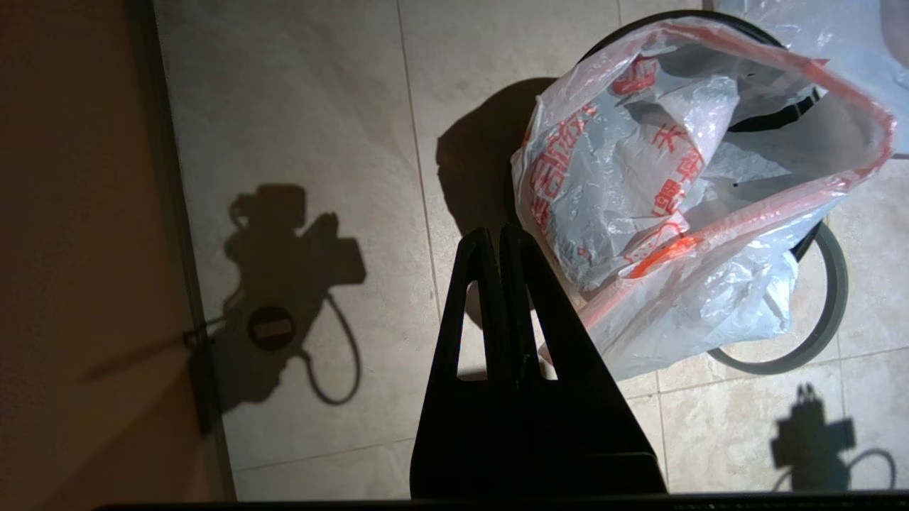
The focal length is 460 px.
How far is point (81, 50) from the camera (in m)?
0.410
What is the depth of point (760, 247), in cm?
31.5
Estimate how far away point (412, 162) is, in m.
0.607
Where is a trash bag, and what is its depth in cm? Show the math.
Position in the image: (670, 203)
Edge pixels: (625, 35), (788, 306)
Size in pixels = √((788 − 625)² + (306 − 35)²) = 316 px
Real size ≈ 24.4 cm
Depth = focal length × real size ÷ size in pixels = 460 × 24.4 ÷ 316 = 35.5 cm
